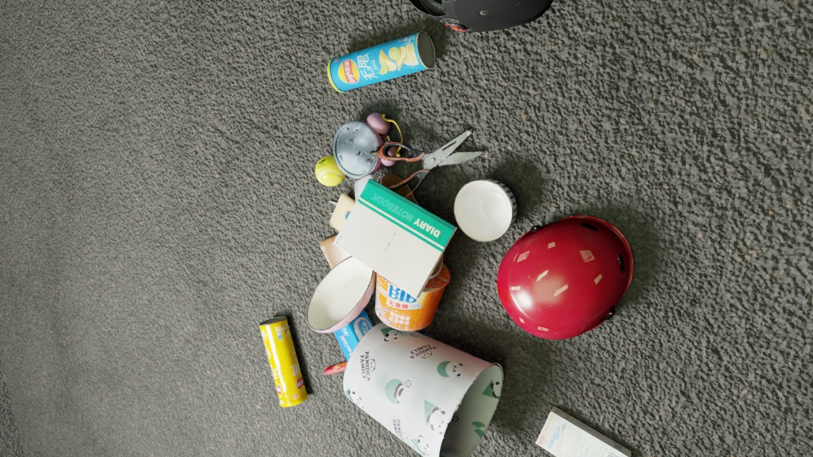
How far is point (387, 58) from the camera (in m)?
1.10
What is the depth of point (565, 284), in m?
0.93
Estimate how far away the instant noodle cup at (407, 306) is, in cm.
116.8
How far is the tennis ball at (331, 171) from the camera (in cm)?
125.0
